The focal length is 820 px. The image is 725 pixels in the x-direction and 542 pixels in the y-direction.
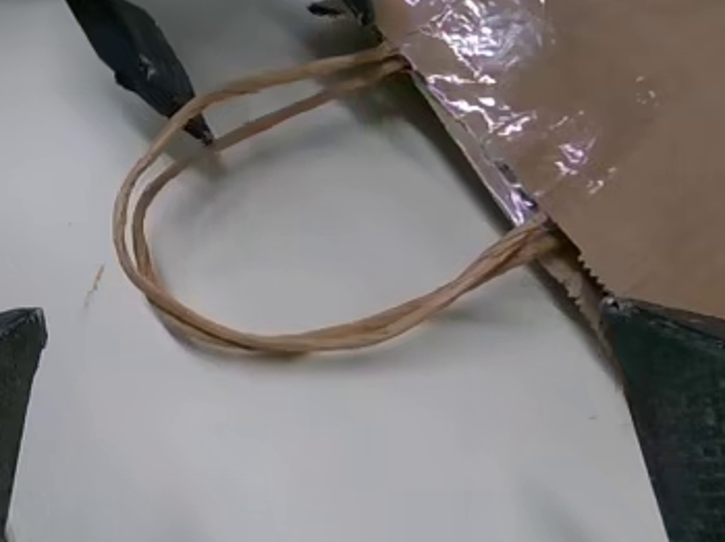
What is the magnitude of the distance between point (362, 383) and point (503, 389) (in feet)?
0.104

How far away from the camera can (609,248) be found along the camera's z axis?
7.78 inches

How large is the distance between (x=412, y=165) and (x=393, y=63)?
3.4 cm

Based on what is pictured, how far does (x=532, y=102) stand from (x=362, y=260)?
5.9cm

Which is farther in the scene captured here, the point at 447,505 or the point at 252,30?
the point at 252,30

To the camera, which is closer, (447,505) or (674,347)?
(674,347)

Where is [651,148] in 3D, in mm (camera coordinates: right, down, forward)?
(65, -28, 198)

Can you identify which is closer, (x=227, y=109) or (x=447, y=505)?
(x=447, y=505)

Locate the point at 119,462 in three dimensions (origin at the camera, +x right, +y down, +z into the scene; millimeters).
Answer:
(-56, 44, 184)

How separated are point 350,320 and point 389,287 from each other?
1.4 centimetres

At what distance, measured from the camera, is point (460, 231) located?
0.220 m

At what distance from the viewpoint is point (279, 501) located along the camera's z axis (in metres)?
0.180

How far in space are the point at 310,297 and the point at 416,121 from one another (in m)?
0.068

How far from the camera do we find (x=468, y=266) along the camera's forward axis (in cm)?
21.4

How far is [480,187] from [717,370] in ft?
0.487

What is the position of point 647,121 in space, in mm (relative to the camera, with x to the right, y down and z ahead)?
(64, -34, 200)

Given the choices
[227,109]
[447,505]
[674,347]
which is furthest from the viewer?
[227,109]

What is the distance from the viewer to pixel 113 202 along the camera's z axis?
8.99 inches

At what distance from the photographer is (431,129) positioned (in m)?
0.243

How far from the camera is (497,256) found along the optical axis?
0.204m

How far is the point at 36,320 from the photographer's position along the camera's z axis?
97 millimetres

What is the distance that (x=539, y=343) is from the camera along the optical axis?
0.657ft

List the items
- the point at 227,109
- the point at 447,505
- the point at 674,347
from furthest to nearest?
1. the point at 227,109
2. the point at 447,505
3. the point at 674,347
